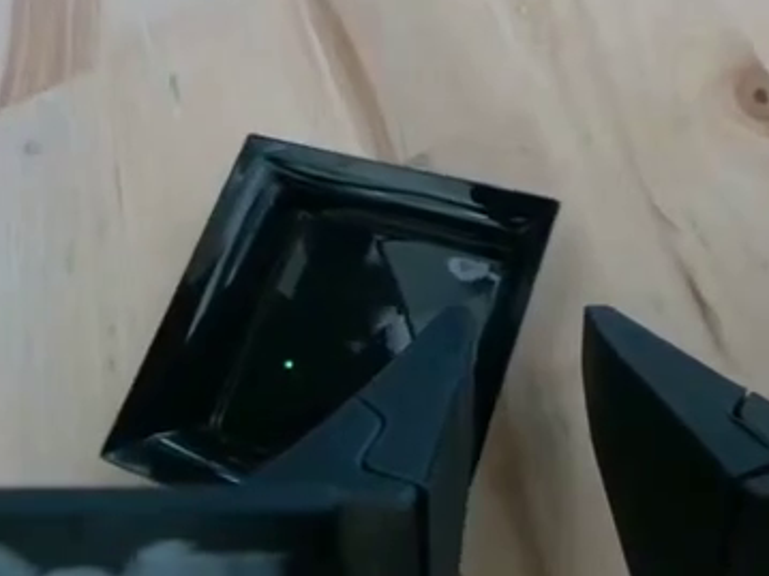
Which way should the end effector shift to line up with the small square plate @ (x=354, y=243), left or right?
Left
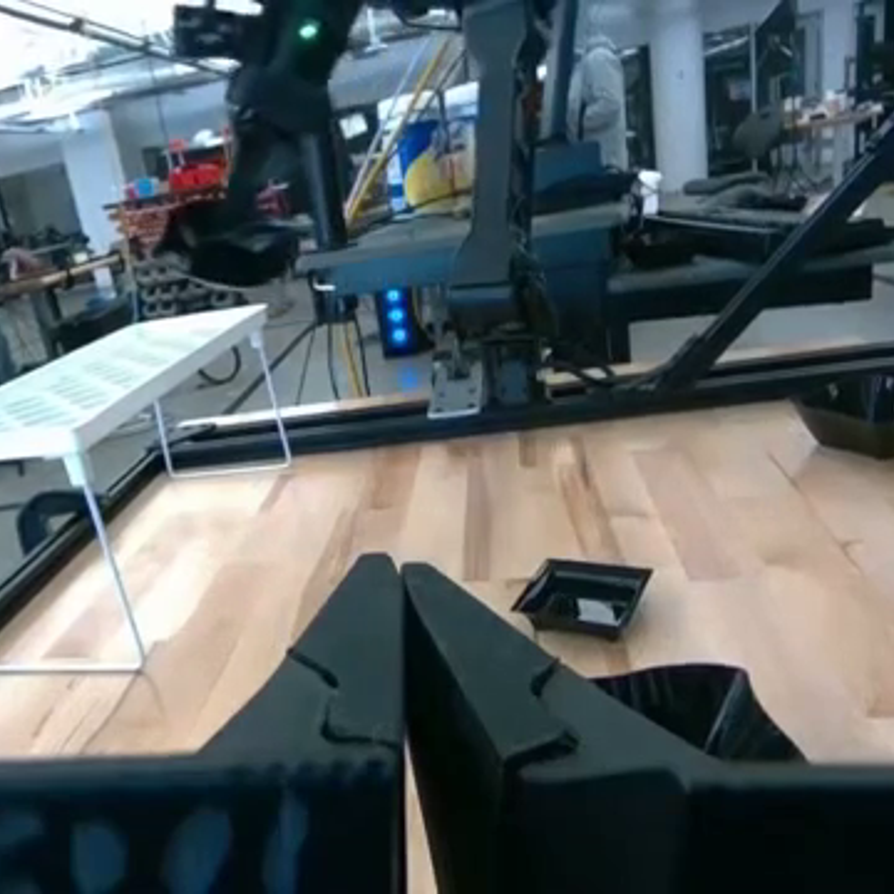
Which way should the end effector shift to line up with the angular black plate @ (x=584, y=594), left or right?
Right
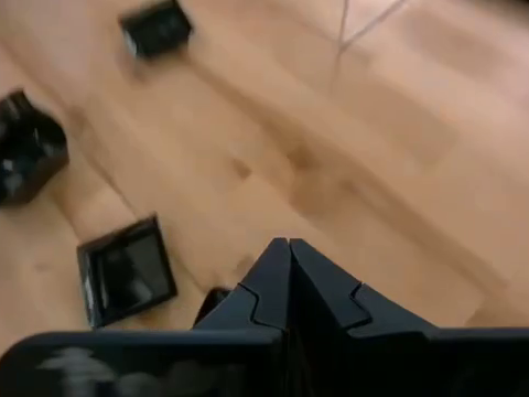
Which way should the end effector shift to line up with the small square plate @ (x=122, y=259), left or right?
Left
